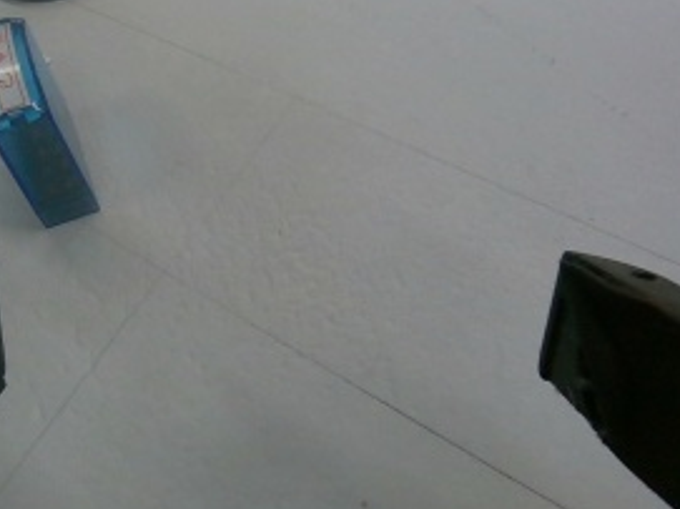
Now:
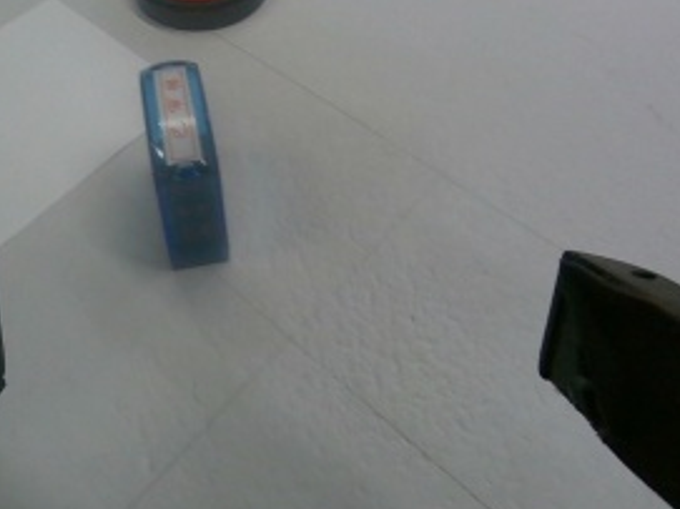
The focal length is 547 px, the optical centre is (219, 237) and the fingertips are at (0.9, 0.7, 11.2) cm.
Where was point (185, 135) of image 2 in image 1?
[11, 84]
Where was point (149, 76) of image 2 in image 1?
out of view
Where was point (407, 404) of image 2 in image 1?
[280, 312]
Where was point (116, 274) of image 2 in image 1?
out of view
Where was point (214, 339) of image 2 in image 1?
[92, 286]
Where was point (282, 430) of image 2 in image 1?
[164, 356]
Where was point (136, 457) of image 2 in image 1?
[27, 408]
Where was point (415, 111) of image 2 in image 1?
[268, 44]
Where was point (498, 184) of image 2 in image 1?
[350, 98]
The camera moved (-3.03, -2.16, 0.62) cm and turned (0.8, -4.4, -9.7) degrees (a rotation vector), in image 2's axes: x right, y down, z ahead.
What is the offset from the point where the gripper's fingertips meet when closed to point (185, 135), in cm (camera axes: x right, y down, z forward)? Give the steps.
In image 1: (11, 84)
Lens distortion: small
Corrected for the turn = (11, 84) rotated by (-0.8, 4.4, 9.7) degrees = (85, 67)
Shift in x = 85 − 185 = -100 px
Pixels from centre = 85 − 219 = -134 px
Depth = (focal length × move right − pixels from centre × move ahead) ÷ shift = (547 × (-3.03) − (-134) × 0.62) ÷ (-100) = (-1657.41 − (-83.08)) ÷ (-100) = -1574.33 ÷ (-100) = 15.7 cm
Right of the camera = (x − centre x) × depth ÷ focal length = (185 − 219) × 15.7 ÷ 547 = -1.0 cm
Down from the camera = (y − centre y) × depth ÷ focal length = (135 − 237) × 15.7 ÷ 547 = -2.9 cm
From the fingertips = (right, down, depth) − fingertips = (-1.0, -2.9, 15.7) − (0.9, 0.7, 11.2) = (-1.9, -3.6, 4.5) cm
If I closed now, would that point be between the fingertips? no
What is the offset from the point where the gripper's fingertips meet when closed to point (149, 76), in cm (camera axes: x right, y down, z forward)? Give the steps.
In image 1: out of view, so can't triangulate
Depth by eye ≈ 17.0 cm
Right of the camera = (x − centre x) × depth ÷ focal length = (149 − 219) × 17.0 ÷ 547 = -2.2 cm
Down from the camera = (y − centre y) × depth ÷ focal length = (76 − 237) × 17.0 ÷ 547 = -5.0 cm
From the fingertips = (right, down, depth) − fingertips = (-2.2, -5.0, 17.0) − (0.9, 0.7, 11.2) = (-3.1, -5.7, 5.8) cm
If I closed now, would that point be between the fingertips? no
